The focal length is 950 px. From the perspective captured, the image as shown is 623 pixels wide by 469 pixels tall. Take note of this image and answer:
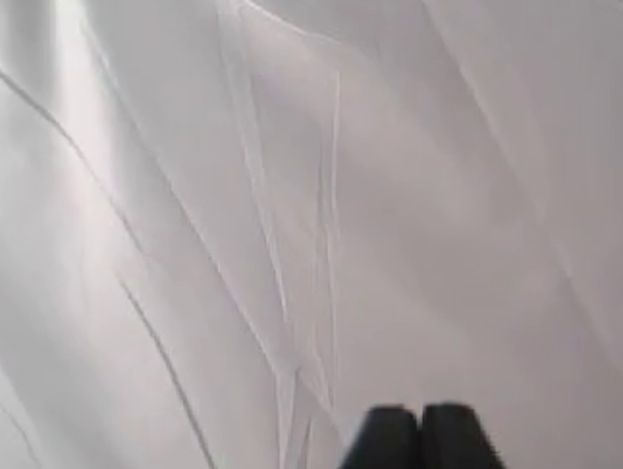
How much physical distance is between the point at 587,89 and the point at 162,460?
52.0 centimetres

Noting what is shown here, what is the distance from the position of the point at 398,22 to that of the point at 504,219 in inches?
7.64

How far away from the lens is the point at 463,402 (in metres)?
0.819

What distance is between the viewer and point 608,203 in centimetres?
76.5

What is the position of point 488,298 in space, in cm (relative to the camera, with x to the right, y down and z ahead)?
(15.2, 5.5, 80.6)

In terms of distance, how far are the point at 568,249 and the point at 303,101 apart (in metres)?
0.269

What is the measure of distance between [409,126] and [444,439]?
0.731 metres

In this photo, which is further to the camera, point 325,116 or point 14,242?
point 14,242

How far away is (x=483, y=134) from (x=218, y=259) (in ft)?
0.895

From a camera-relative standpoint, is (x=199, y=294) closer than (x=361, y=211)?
No

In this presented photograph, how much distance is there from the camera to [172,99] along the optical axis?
904 millimetres

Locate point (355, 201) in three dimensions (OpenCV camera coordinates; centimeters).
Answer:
(3.9, -2.9, 84.4)

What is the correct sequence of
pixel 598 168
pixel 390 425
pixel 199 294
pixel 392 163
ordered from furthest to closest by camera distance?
pixel 199 294 → pixel 392 163 → pixel 598 168 → pixel 390 425

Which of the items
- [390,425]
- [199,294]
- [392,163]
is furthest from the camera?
[199,294]

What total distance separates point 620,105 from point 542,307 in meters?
0.181

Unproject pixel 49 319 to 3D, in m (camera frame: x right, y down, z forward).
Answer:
(-0.252, 0.082, 0.966)

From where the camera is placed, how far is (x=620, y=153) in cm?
75.9

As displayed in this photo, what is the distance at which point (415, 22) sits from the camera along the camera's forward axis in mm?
814

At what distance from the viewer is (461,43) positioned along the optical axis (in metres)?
0.800

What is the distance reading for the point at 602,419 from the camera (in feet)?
2.548

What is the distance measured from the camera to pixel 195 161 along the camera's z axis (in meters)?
0.899

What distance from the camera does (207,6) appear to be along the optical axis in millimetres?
884

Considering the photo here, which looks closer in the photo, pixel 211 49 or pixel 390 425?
pixel 390 425
